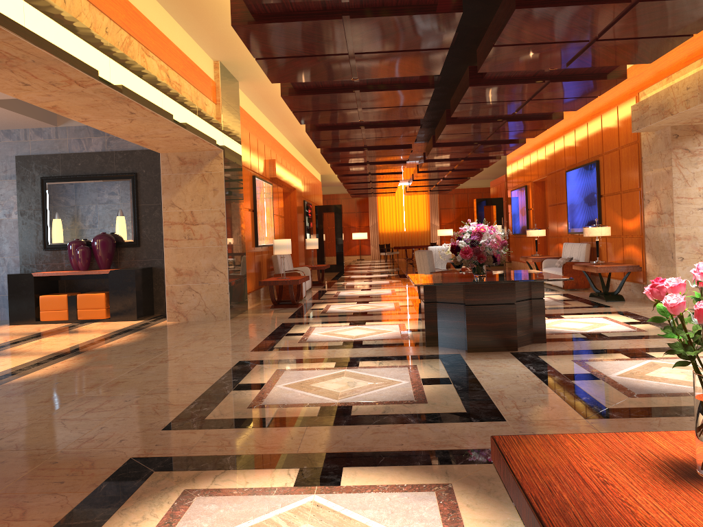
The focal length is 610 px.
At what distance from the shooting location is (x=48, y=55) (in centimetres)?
469

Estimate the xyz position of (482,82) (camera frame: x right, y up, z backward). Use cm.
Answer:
(183, 218, -847)

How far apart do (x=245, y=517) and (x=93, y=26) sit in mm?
4686

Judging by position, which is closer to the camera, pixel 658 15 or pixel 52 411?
pixel 52 411

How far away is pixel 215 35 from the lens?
8586mm

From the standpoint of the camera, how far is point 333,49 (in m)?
6.55

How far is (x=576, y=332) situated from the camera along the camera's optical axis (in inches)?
287

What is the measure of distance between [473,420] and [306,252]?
16.9 meters

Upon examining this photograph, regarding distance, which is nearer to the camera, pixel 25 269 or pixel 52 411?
pixel 52 411

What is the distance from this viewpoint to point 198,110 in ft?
27.8

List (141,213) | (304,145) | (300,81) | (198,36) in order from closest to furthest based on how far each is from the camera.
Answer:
(300,81)
(198,36)
(141,213)
(304,145)

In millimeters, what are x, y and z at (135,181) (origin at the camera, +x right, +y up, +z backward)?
(-3865, 1033, -10890)

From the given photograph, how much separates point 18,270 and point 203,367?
6.78m

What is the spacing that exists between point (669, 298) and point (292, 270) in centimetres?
1323

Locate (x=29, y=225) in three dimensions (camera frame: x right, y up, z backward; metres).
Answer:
(-5.83, 0.25, -11.02)

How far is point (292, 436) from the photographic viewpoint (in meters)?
3.85

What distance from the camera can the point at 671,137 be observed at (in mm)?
9171

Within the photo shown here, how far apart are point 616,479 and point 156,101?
20.8ft

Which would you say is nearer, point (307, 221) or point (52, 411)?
point (52, 411)

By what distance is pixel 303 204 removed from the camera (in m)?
20.4

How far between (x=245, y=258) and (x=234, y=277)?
933mm

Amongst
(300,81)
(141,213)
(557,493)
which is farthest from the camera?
(141,213)

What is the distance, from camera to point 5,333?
922 centimetres
